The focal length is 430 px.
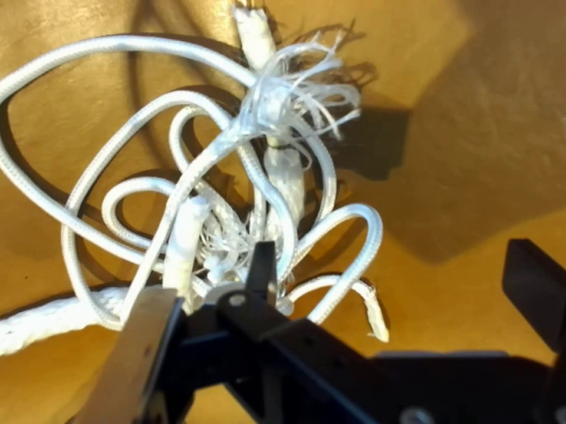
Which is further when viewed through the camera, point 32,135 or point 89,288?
point 89,288

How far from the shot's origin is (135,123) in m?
0.212

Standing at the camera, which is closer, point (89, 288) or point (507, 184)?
point (507, 184)

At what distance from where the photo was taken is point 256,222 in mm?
230

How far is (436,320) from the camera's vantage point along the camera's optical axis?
0.265 m

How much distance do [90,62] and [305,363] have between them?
0.177 meters

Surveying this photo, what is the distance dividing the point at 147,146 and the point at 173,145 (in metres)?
0.016

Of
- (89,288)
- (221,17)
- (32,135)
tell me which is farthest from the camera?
(89,288)

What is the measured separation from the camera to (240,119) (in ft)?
0.633

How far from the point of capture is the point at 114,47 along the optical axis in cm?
19.5

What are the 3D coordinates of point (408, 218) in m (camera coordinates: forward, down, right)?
(0.235, 0.003, 0.070)

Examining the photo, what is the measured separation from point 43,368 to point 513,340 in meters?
0.293

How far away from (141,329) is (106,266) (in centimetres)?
16.0

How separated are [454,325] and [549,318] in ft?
0.489

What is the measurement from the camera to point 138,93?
20.8 centimetres

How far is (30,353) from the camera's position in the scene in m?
0.271

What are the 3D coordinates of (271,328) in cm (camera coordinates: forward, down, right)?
(10.1, 2.7, -0.3)

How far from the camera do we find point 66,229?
0.235 metres

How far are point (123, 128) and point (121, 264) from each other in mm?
79

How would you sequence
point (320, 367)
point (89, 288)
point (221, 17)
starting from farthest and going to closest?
1. point (89, 288)
2. point (221, 17)
3. point (320, 367)

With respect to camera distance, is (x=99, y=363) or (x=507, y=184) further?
(x=99, y=363)

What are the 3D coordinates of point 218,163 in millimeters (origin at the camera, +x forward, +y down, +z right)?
(225, -25, -33)

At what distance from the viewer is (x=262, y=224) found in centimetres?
23.1
